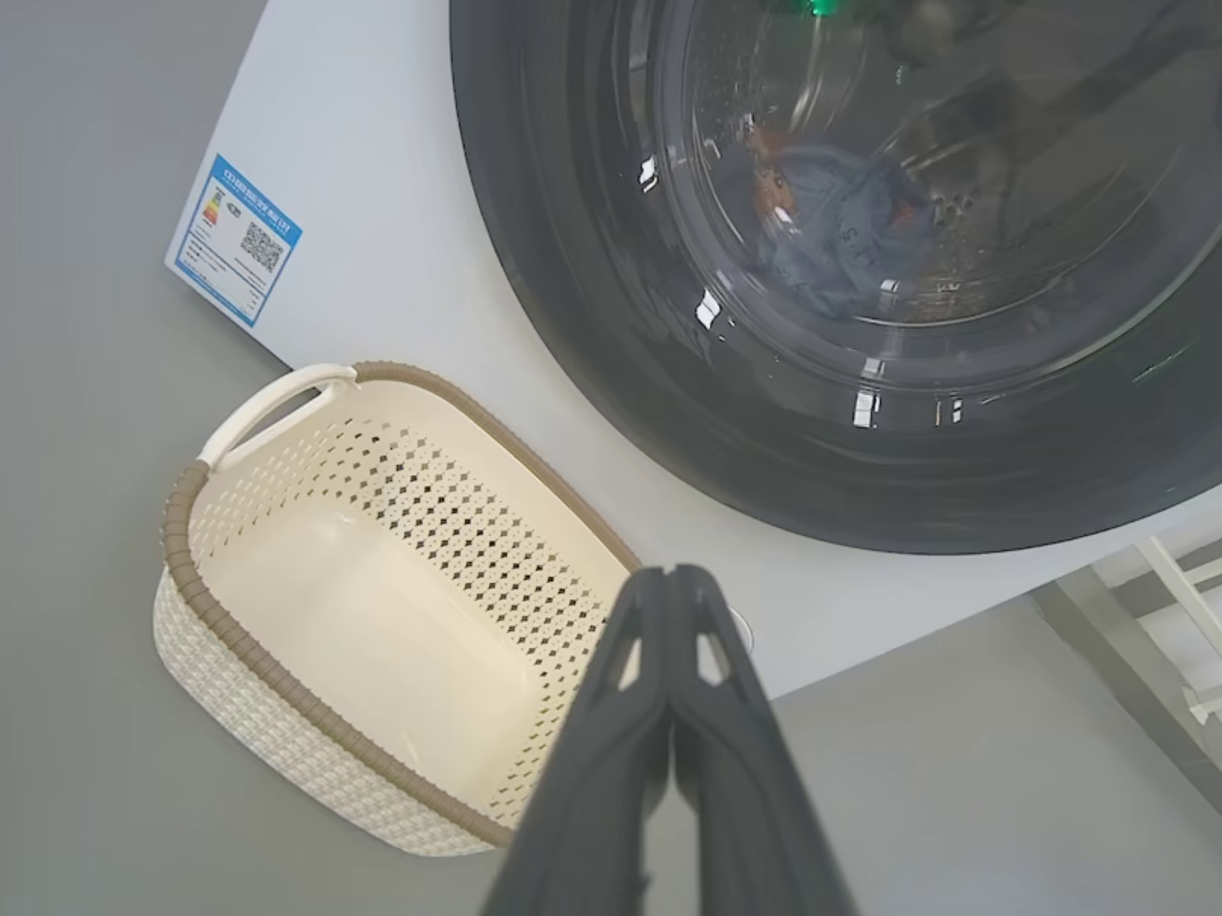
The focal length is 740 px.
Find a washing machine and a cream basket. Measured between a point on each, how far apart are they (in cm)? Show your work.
Washing machine: at (1071, 235), depth ≈ 40.4 cm
Cream basket: at (397, 573), depth ≈ 54.5 cm
Gap in the image plane ≈ 47.4 cm
Depth gap = 54.5 − 40.4 = 14.1 cm
Total distance = √(gap in the image plane² + depth gap²) = √(47.4² + 14.1²) = 49.5 cm
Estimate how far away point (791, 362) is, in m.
0.45
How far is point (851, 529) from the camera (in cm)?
44.6
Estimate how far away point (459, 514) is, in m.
0.54
